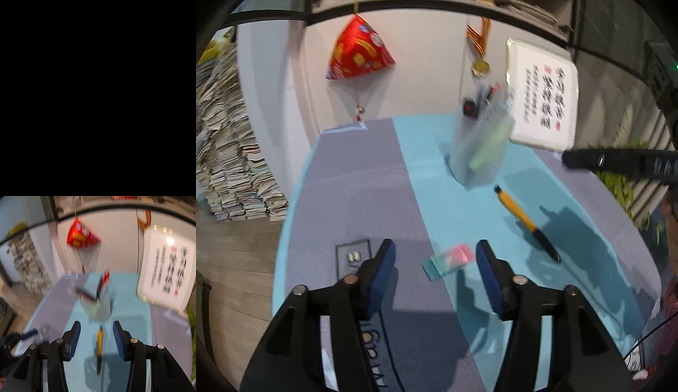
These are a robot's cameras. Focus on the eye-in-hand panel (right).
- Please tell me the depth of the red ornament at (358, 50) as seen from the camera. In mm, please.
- 293mm.
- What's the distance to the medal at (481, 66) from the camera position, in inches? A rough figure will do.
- 20in.
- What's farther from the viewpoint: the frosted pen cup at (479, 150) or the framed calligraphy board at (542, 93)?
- The framed calligraphy board.
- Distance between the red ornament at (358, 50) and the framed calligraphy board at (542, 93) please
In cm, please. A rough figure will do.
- 42cm.
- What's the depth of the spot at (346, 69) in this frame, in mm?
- 342mm.
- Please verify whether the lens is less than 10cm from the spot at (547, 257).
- No.
